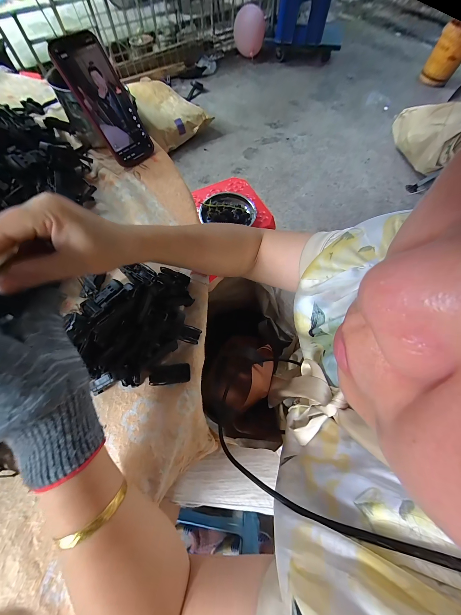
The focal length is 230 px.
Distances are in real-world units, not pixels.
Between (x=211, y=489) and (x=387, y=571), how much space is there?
14.97 inches

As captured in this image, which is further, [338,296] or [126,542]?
[338,296]

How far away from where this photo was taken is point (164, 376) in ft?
0.869

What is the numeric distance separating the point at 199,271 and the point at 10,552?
1.091 ft

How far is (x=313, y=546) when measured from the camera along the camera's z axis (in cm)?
16.6

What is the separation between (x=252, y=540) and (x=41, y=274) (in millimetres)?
895

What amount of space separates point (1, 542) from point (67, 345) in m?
0.203

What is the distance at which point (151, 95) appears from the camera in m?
1.639

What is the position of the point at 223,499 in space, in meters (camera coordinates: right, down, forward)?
(-0.014, 0.365, 0.434)

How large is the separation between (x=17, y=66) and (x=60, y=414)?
110.44 inches

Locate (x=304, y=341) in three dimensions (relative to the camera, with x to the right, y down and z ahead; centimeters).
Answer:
(11.1, 5.1, 34.2)

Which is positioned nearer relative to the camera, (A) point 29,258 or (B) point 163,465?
(A) point 29,258

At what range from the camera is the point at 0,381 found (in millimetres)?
138

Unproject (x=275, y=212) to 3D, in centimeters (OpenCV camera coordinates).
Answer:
(29.3, -62.0, 149.7)

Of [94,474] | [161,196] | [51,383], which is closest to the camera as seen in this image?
[51,383]

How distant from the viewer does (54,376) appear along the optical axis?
16.0 centimetres

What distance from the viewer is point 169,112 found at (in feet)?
5.418

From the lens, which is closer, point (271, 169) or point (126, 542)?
point (126, 542)

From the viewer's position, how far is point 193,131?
1.667 meters

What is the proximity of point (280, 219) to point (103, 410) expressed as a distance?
1.470 metres

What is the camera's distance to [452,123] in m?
1.272

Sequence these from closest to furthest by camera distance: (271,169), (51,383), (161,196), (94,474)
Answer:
(51,383) → (94,474) → (161,196) → (271,169)

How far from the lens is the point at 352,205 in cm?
157.9
